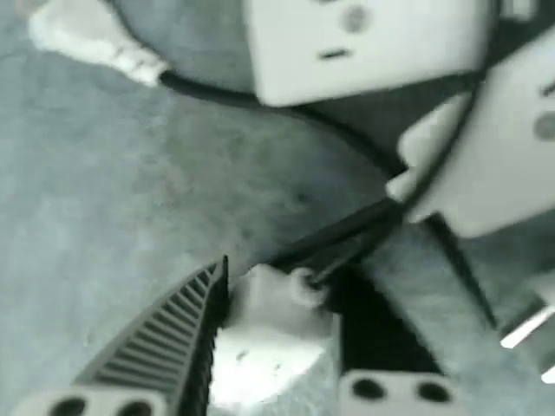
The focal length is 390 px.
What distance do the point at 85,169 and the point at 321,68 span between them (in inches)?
3.56

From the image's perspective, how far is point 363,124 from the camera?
9.9 centimetres

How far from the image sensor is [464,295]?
10.1cm

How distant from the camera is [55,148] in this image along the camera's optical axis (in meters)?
0.139

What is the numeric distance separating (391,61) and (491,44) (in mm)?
19

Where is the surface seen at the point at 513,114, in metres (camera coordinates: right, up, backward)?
(0.048, 0.017, -0.079)

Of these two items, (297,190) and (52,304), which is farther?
(52,304)

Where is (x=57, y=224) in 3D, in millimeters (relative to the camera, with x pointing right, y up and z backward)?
(-80, -8, -150)

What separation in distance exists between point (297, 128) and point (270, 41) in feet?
0.077

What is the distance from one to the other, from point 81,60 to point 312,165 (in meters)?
0.080

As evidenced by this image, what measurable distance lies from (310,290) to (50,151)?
10.3 centimetres

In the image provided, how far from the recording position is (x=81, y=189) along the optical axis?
0.140 metres

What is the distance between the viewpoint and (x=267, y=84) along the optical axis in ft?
0.313

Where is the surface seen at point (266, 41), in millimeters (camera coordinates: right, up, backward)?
(-1, 38, -92)

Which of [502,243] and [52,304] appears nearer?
[502,243]

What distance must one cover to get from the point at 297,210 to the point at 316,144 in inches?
0.77

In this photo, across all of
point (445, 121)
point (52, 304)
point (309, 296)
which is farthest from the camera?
point (52, 304)

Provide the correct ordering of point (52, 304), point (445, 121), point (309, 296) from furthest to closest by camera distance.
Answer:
point (52, 304) > point (309, 296) > point (445, 121)

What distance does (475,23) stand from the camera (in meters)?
0.077

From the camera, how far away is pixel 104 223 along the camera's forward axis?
141 mm

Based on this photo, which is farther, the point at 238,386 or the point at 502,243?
the point at 238,386

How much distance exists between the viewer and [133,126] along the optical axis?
0.124 m

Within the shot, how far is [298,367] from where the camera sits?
0.368 ft
